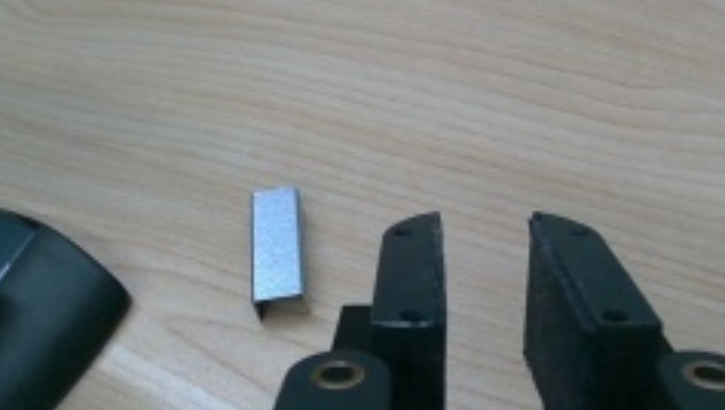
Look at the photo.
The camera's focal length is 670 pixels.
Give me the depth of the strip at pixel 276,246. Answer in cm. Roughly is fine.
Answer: 17 centimetres
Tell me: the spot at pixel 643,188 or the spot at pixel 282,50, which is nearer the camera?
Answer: the spot at pixel 643,188
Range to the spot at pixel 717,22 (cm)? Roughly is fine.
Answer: 22 centimetres
